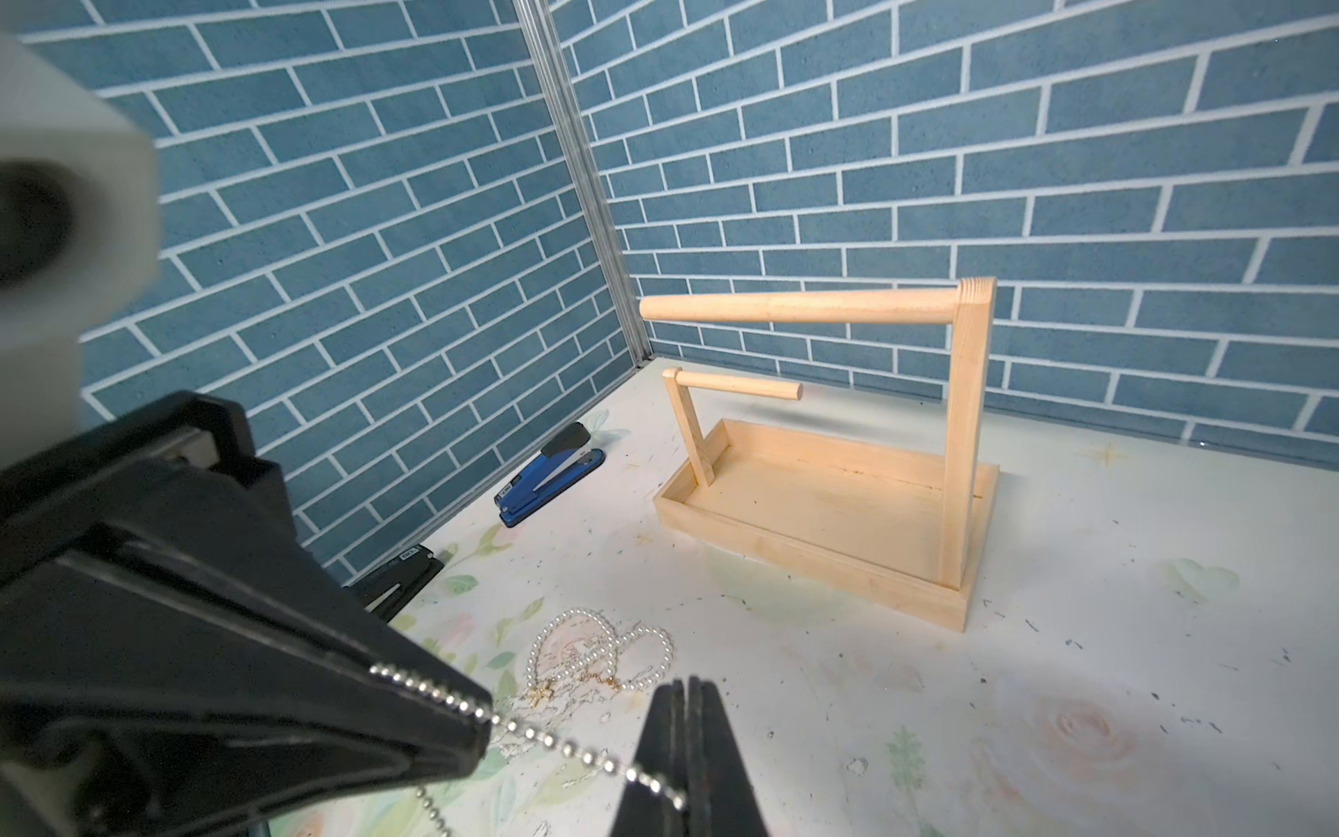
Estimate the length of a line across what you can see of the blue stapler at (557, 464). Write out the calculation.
True size ≈ 14.4 cm
Opposite edges: (498, 506), (590, 441)
Size in the image = √((590 - 498)² + (506 - 441)²) = 113 px
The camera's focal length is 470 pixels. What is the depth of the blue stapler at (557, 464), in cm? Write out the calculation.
Distance = focal length × true size / size in the image = 470 × 14.4 / 113 = 59.9 cm
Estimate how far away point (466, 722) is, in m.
0.10
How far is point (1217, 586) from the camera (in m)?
0.34
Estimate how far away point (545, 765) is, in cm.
36.5
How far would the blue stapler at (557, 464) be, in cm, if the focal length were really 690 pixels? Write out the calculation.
Distance = focal length × true size / size in the image = 690 × 14.4 / 113 = 87.9 cm
